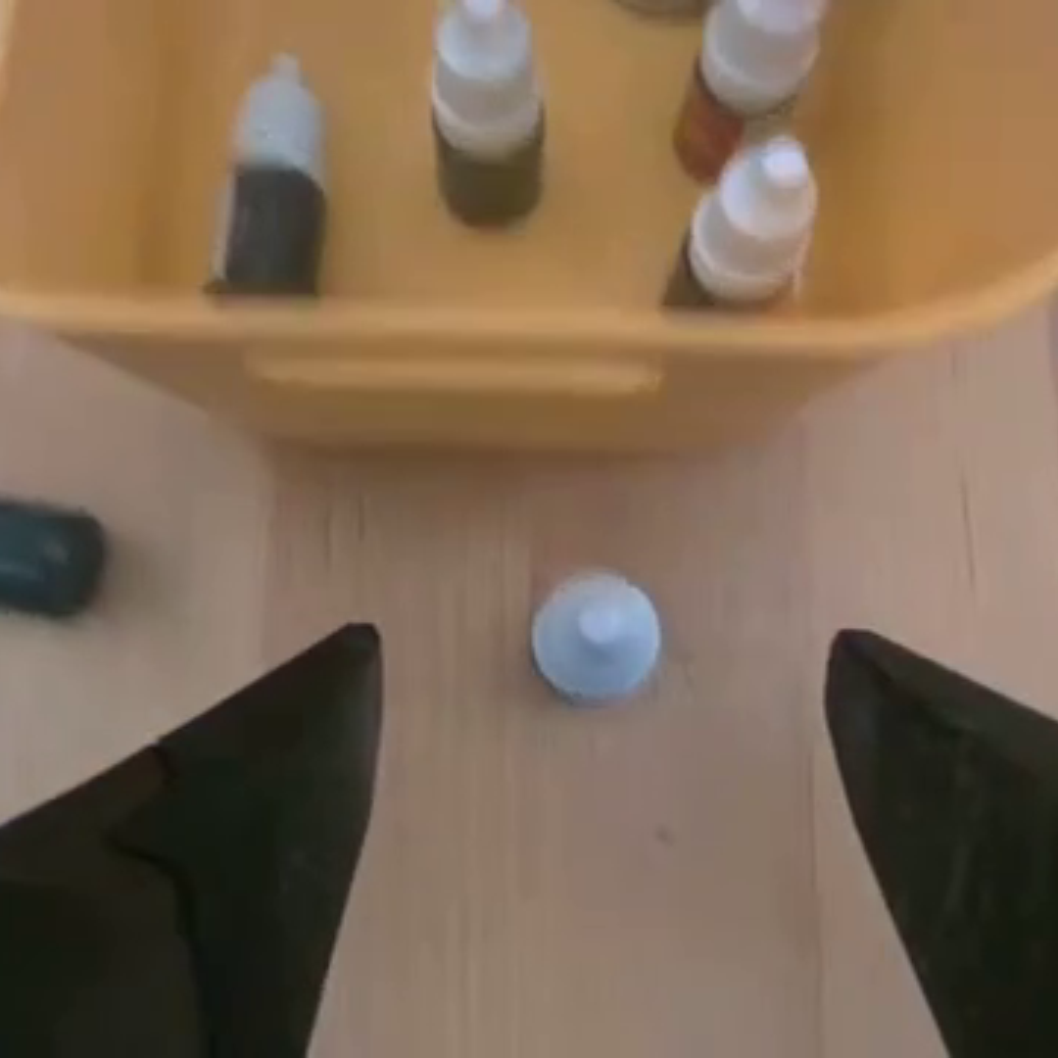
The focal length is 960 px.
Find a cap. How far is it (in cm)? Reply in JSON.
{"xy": [595, 621], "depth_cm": 12.8}
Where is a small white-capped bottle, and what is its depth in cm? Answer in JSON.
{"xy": [750, 224], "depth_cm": 13.4}
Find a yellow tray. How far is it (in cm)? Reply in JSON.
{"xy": [985, 104], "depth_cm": 12.2}
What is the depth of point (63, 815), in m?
0.064
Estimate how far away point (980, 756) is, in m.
0.076
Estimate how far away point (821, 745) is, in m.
0.160
